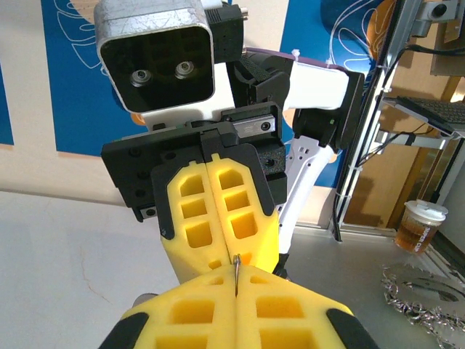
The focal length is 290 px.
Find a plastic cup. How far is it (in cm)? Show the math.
Location: (422, 219)
Edge pixels: (413, 253), (428, 202)
Apparent size = sqrt((428 - 413)^2 + (253 - 202)^2) = 53 px
True size ≈ 14.6 cm
Depth = focal length * true size / apparent size = 290 * 14.6 / 53 = 79.9 cm
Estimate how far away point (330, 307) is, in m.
0.07
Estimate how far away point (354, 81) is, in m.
0.42
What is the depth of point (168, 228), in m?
0.12
